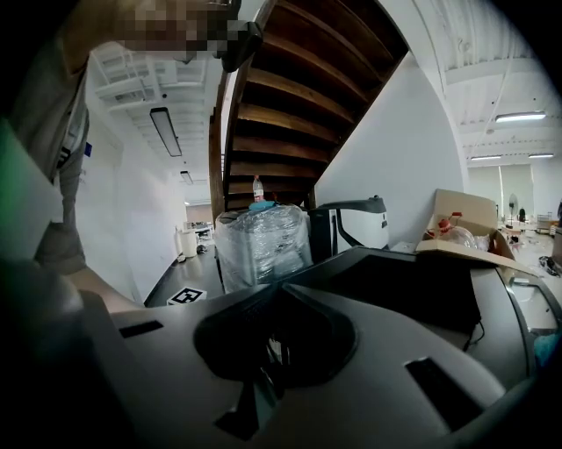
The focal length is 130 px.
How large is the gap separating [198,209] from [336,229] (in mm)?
6388

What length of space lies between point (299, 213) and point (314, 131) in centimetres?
92.4

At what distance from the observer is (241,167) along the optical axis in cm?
127.6

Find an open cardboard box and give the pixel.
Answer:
[461, 224]

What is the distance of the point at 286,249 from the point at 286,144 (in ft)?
3.550

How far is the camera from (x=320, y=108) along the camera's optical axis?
35.78 inches

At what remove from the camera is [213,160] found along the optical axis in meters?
1.357

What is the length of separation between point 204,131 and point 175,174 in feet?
8.454

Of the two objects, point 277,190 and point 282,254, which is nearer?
point 282,254

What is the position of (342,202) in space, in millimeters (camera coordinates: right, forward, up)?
(522, 1055, 163)

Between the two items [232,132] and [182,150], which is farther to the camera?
[182,150]

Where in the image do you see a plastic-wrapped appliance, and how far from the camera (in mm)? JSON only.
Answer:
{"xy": [262, 241], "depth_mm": 651}

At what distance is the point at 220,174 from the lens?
4.574ft

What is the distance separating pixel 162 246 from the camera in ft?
7.873

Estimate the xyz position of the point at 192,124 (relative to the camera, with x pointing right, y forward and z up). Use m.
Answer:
(-1.403, 1.591, 1.548)

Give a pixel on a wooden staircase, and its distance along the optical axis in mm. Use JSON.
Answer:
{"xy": [290, 97], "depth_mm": 786}

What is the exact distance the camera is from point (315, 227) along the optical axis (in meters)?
1.231

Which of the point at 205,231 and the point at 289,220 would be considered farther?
the point at 205,231

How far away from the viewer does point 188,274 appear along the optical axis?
238.6cm

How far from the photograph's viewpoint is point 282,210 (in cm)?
71.6
